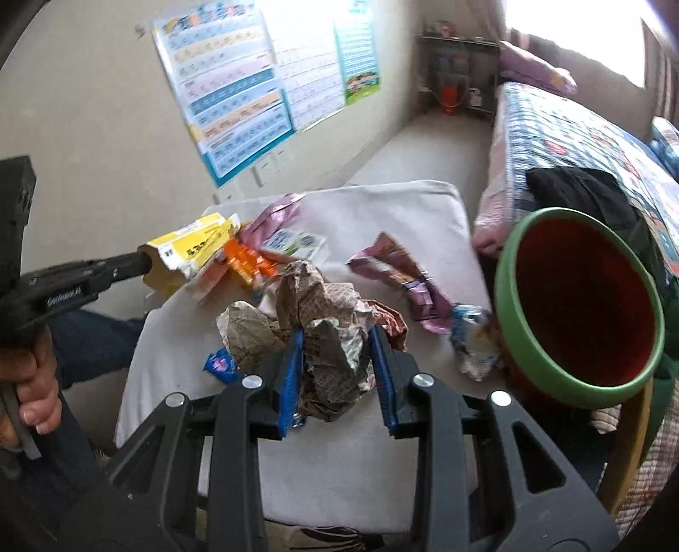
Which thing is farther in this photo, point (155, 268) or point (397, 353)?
point (155, 268)

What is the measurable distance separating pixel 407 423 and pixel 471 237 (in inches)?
15.51

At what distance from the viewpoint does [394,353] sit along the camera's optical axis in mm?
96

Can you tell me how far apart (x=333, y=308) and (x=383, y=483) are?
219 millimetres

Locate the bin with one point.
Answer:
(581, 297)

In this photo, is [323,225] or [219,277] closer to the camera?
[219,277]

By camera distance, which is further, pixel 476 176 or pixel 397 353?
pixel 476 176

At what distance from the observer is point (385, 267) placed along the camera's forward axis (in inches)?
11.70

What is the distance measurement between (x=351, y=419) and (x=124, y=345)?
44.9 cm

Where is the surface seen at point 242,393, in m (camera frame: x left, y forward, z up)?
(0.030, 0.071, -0.040)

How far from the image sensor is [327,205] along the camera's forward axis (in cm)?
47.7

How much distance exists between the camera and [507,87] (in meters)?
1.04

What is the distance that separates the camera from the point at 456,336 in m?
0.26

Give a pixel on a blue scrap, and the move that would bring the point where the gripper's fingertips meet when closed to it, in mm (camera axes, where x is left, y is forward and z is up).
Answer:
(218, 365), offset (153, 162, -90)

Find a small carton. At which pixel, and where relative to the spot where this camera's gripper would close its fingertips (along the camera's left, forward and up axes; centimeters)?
[293, 244], offset (6.4, 23.8, 6.7)

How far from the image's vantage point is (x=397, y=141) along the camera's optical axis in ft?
5.16

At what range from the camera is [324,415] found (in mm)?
112

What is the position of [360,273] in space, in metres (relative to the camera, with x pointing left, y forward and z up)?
(-0.028, 0.324, -0.009)

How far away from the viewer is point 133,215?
0.53 metres
